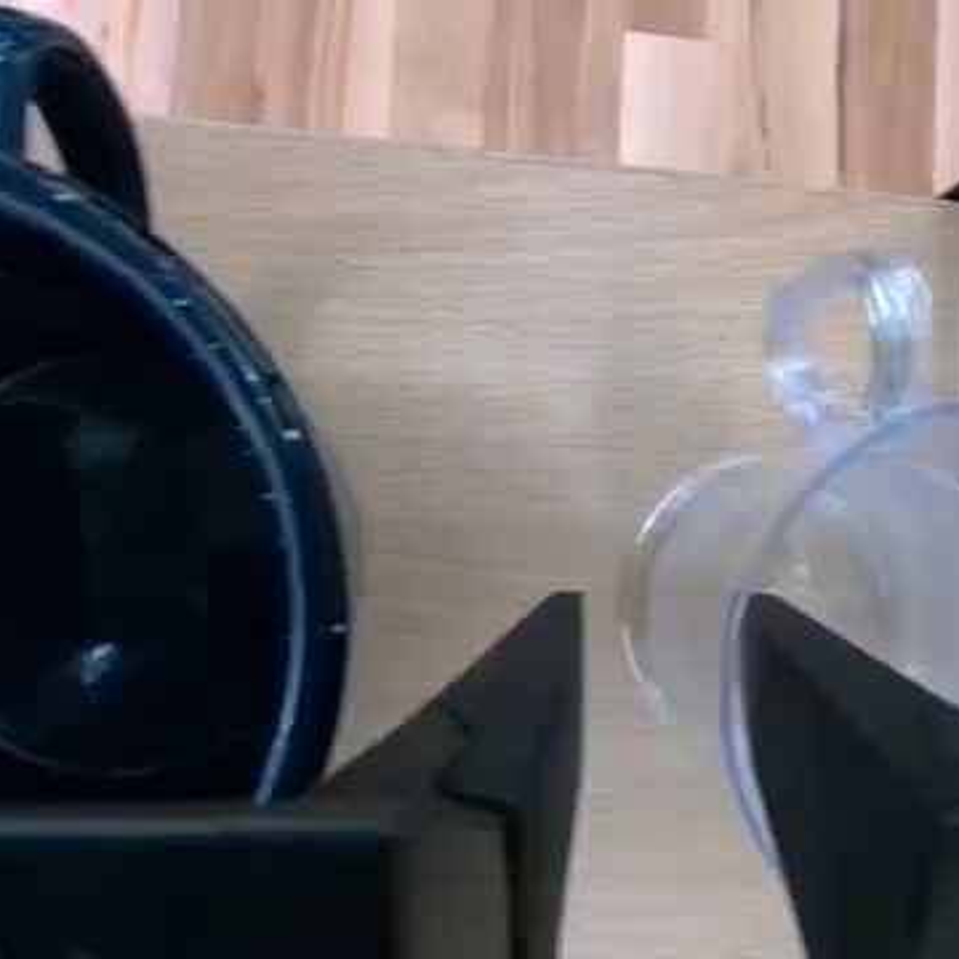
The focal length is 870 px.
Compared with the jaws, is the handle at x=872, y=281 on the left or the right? right
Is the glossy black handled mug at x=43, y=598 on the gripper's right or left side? left
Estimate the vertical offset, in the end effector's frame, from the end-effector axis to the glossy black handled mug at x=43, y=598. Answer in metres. down by 0.022 metres
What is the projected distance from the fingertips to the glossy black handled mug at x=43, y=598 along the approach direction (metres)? 0.054 metres
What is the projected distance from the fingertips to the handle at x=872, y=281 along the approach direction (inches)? 3.9 inches
